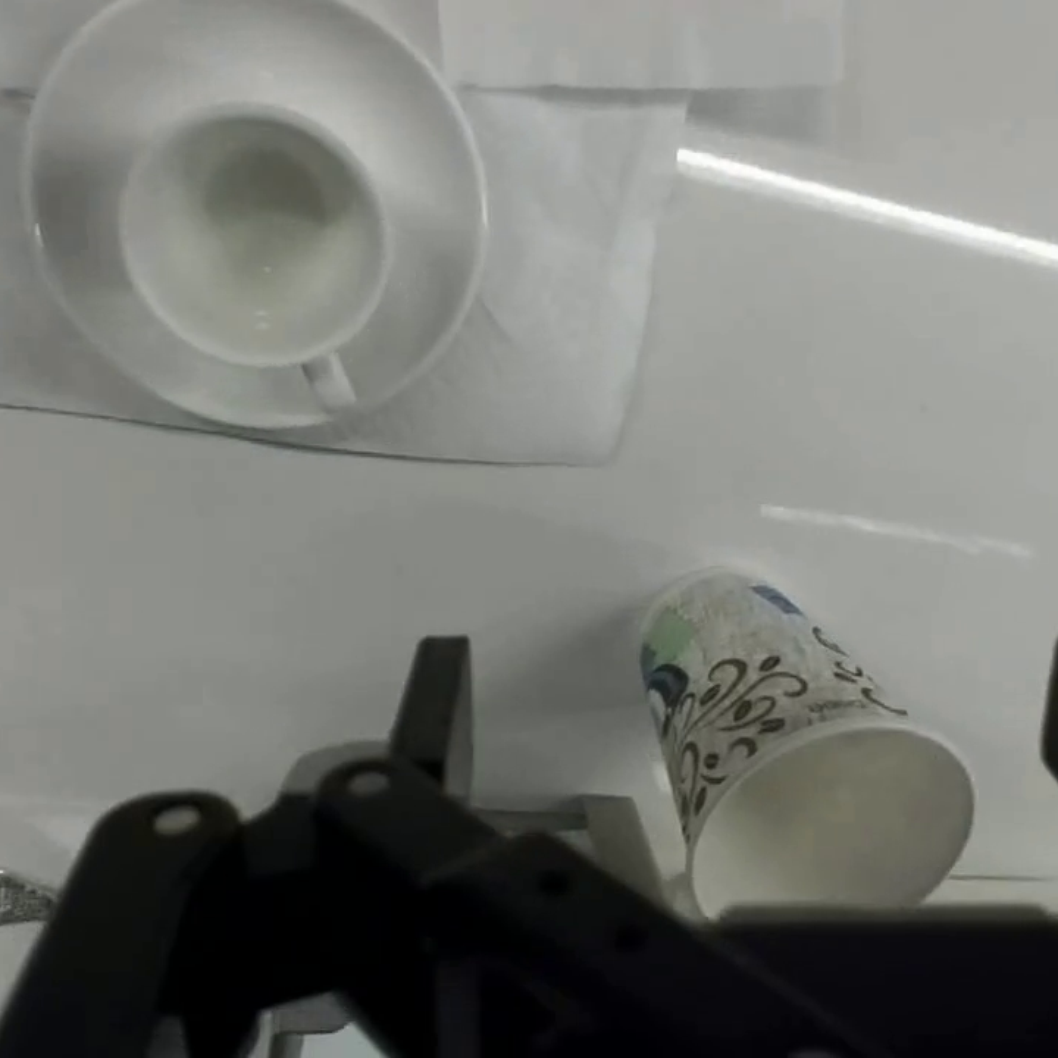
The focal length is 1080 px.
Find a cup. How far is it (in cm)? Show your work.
Pixel: (866, 776)
Opposite edges: (668, 769), (909, 714)
Size in pixels = √((909 - 668)² + (769 - 714)²) = 247 px
Physical size ≈ 7.3 cm
Distance = focal length · physical size / size in pixels = 1080 · 7.3 / 247 = 31.9 cm
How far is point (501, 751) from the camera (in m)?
0.411
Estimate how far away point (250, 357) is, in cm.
26.9
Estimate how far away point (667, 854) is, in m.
0.449
